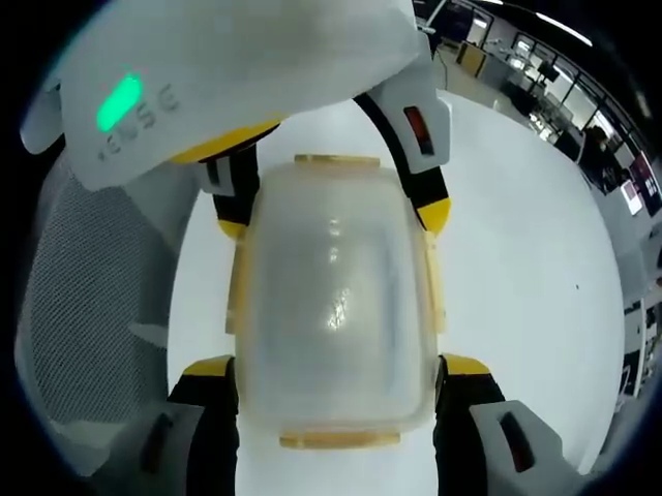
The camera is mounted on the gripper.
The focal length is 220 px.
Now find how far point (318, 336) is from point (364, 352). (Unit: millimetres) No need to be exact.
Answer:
35 millimeters.
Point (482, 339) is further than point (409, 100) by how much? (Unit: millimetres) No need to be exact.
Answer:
111 millimeters.
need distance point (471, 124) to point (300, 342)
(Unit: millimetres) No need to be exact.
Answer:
476 millimeters.
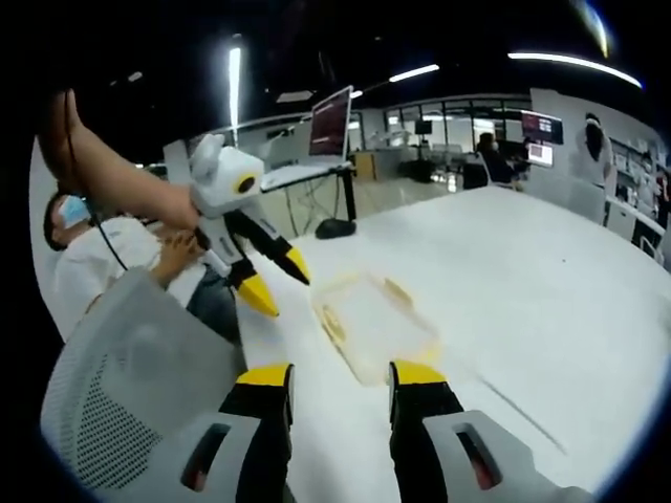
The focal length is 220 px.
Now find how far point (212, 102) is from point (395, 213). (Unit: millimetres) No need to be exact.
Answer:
4966 millimeters.
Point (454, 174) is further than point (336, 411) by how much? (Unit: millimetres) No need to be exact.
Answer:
3792 millimeters.
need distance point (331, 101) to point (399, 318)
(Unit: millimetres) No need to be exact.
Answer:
690 millimeters.
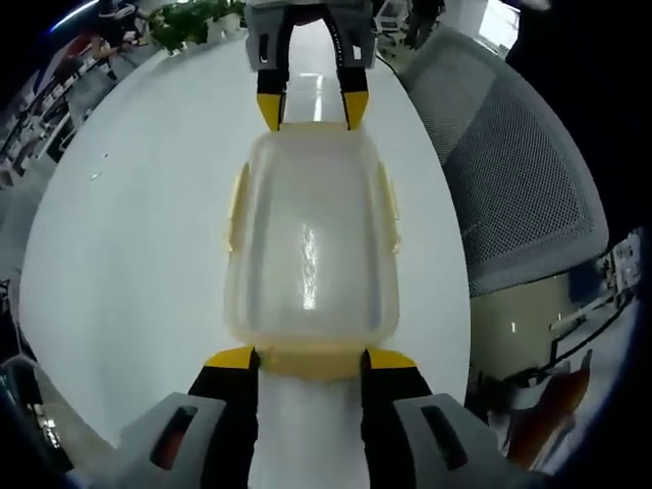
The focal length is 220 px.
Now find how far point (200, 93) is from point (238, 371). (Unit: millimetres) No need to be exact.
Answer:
468 millimeters.
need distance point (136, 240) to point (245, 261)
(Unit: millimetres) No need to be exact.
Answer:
167 millimeters.
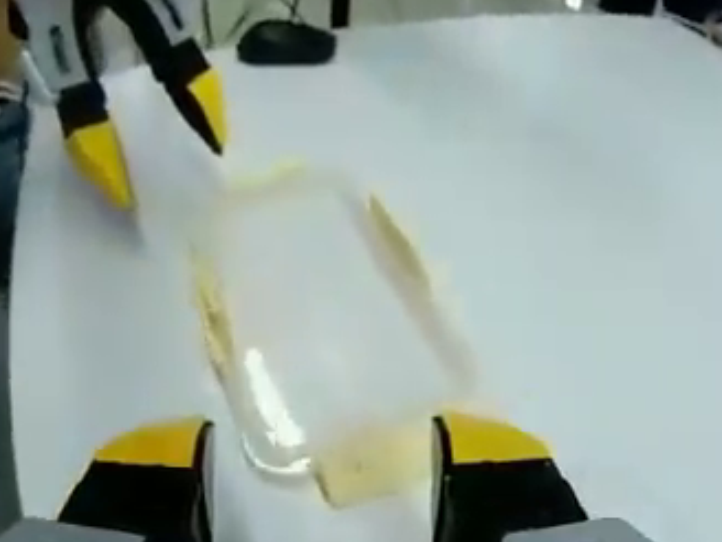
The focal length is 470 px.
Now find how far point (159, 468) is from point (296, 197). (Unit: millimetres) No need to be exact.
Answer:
224 millimeters.
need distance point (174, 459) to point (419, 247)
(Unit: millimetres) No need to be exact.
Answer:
203 millimeters.
